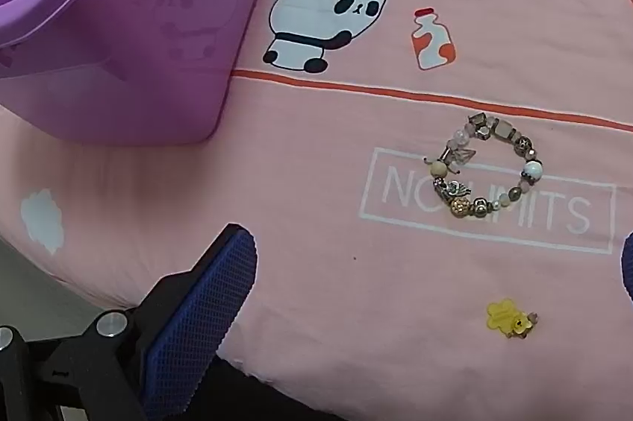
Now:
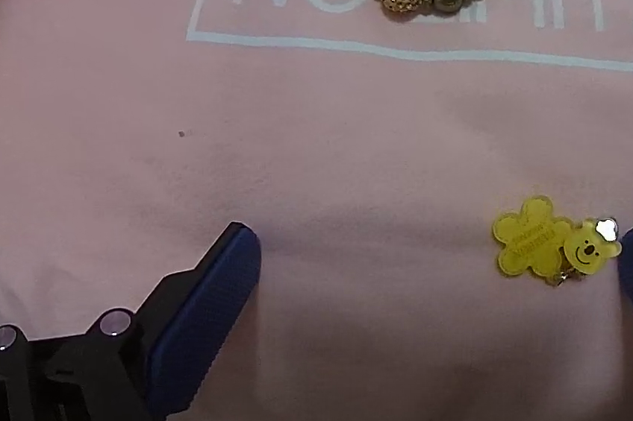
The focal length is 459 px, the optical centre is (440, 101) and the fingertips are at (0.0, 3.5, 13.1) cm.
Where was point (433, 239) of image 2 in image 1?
[462, 312]
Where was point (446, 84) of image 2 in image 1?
[475, 250]
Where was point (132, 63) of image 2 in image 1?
[328, 223]
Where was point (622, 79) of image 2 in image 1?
[555, 252]
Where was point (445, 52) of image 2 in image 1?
[476, 234]
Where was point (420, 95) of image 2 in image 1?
[464, 253]
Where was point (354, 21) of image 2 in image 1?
[437, 216]
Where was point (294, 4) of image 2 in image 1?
[411, 206]
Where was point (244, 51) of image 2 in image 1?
[387, 226]
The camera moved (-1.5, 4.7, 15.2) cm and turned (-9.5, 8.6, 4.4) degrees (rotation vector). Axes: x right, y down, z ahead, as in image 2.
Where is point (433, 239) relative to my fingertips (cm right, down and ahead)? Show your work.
Same point in image 1: (462, 312)
Lens distortion: too large to triangulate
Depth by eye ≈ 10.2 cm
Right of the camera = (x − centre x) × depth / focal length = (433 − 440) × 10.2 / 459 = -0.2 cm
Down from the camera = (y − centre y) × depth / focal length = (239 − 101) × 10.2 / 459 = 3.1 cm
From the fingertips = (right, down, depth) − fingertips = (-0.2, 3.1, 10.2) − (0.0, 3.5, 13.1) = (-0.2, -0.4, -2.9) cm
Between the fingers? maybe
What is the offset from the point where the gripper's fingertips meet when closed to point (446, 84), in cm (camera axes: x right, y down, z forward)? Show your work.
Same point in image 1: (475, 250)
Lens distortion: too large to triangulate
Depth by eye ≈ 11.4 cm
Right of the camera = (x − centre x) × depth / focal length = (446 − 440) × 11.4 / 459 = 0.1 cm
Down from the camera = (y − centre y) × depth / focal length = (84 − 101) × 11.4 / 459 = -0.4 cm
From the fingertips = (right, down, depth) − fingertips = (0.1, -0.4, 11.4) − (0.0, 3.5, 13.1) = (0.1, -3.9, -1.7) cm
Between the fingers? no
